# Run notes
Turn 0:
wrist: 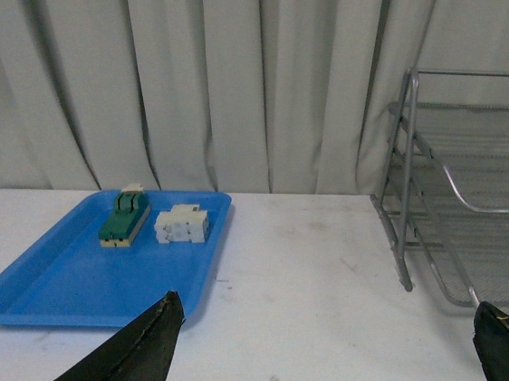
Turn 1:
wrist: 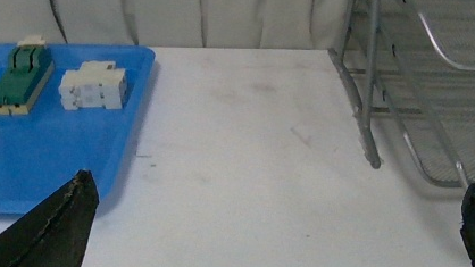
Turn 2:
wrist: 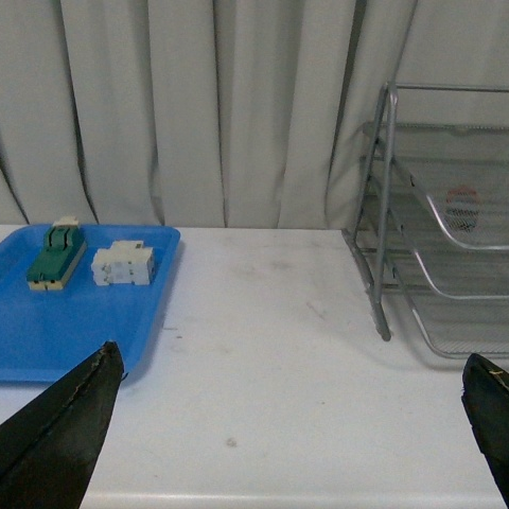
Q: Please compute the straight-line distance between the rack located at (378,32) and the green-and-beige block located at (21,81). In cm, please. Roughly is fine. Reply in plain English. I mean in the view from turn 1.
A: The distance is about 45 cm.
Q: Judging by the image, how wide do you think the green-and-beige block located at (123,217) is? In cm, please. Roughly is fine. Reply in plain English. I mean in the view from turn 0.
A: My estimate is 5 cm.
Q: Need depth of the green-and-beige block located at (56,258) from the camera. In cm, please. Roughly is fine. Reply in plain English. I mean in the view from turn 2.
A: Somewhere near 59 cm.
